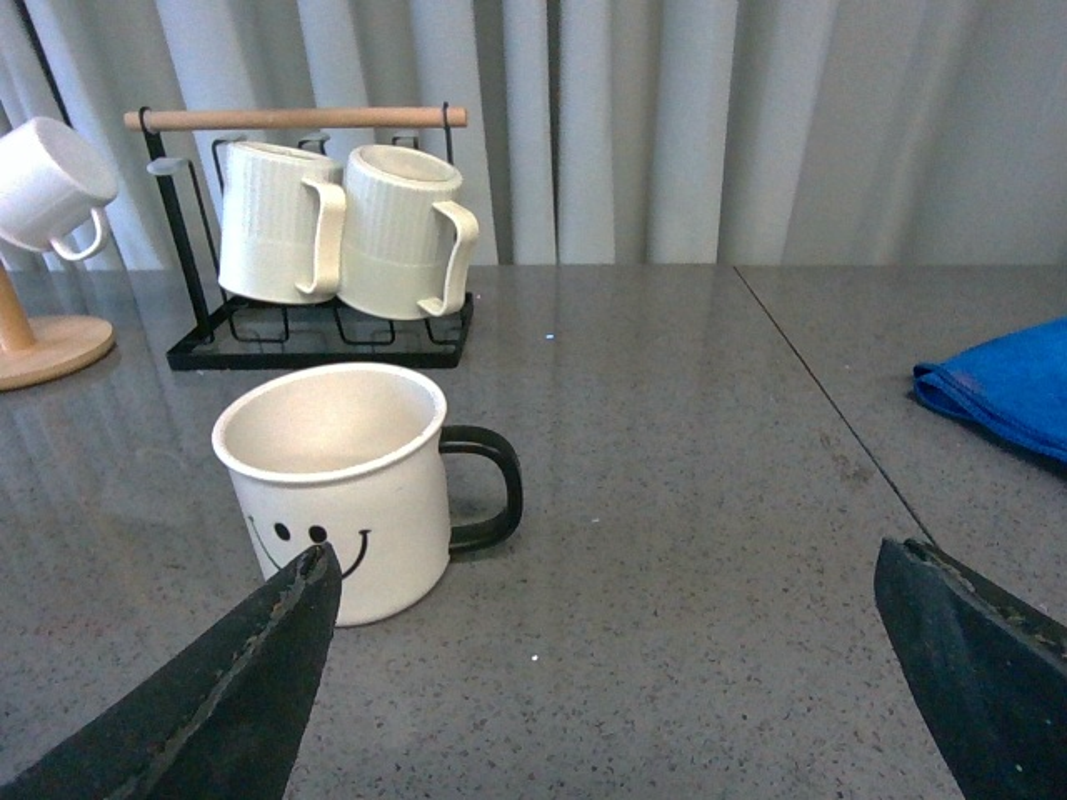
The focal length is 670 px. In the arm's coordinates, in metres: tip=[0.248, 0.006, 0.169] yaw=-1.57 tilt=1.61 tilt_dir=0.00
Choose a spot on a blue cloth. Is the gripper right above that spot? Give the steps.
Blue cloth: pixel (1001, 392)
Spot straight below the gripper: below the picture
Error right in the picture ≈ 0.291 m
Error up in the picture ≈ 0.305 m
Picture right, in the arm's axes = (cos(yaw), sin(yaw)) = (cos(-1.57), sin(-1.57)) = (0.001, -1.000)
Picture up, in the arm's axes = (-sin(yaw), cos(yaw)) = (1.000, 0.001)
Move = error right × picture right + error up × picture up = 0.291 × (0.001, -1.000) + 0.305 × (1.000, 0.001) = (0.305, -0.291) m
Goal = tip + move = (0.248, 0.006) + (0.305, -0.291) = (0.553, -0.285) m
Length of the move = √(0.305² + (-0.291)²) = 0.422 m
Lined up (within 0.02 m)? 0.422 ≥ 0.02, so no
